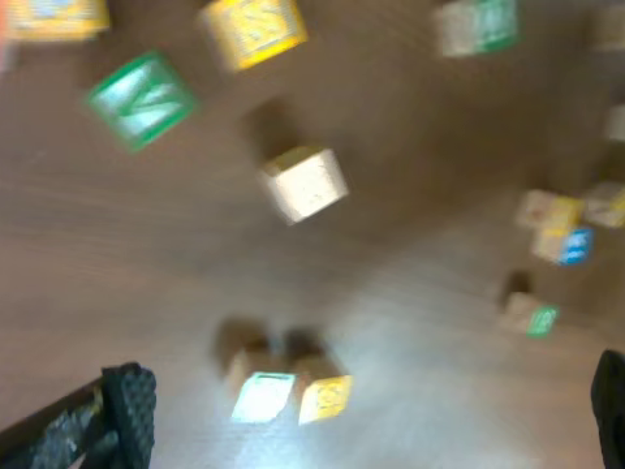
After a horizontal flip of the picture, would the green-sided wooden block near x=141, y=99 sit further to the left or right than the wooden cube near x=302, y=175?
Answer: Right
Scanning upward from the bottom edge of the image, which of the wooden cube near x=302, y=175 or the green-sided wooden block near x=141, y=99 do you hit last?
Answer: The green-sided wooden block
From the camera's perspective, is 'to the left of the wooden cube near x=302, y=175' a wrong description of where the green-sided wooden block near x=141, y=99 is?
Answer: No
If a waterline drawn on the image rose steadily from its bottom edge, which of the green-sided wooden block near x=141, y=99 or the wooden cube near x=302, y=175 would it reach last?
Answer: The green-sided wooden block
